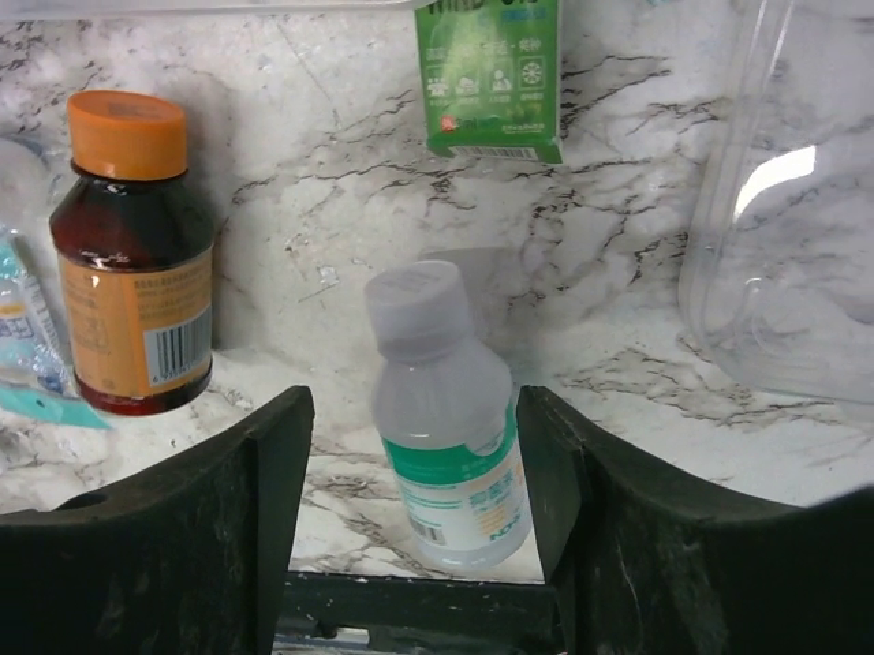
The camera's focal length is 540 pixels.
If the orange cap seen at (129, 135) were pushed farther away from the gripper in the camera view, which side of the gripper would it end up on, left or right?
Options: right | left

left

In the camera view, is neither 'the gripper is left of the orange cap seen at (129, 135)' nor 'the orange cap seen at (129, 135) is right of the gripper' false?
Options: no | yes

no

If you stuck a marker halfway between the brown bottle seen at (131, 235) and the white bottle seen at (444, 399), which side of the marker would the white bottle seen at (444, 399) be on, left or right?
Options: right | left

right

